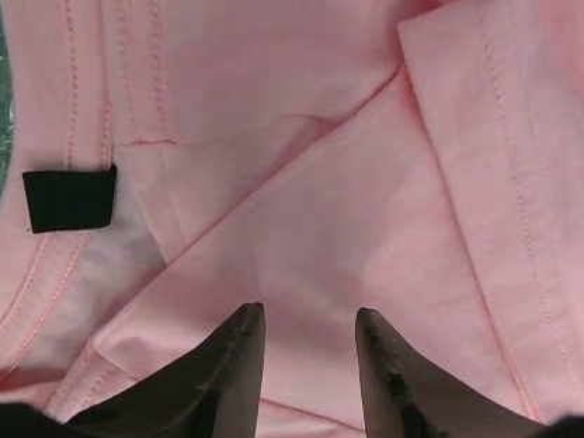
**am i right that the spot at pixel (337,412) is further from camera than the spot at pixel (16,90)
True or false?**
true

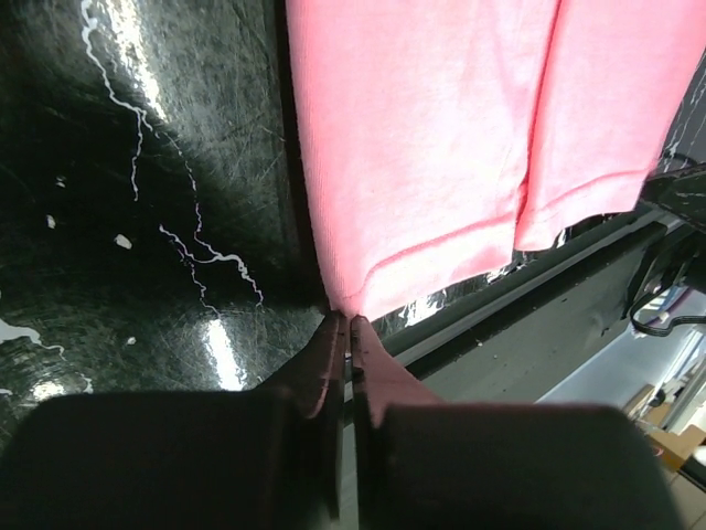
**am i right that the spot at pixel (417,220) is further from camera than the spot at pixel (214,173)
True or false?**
true

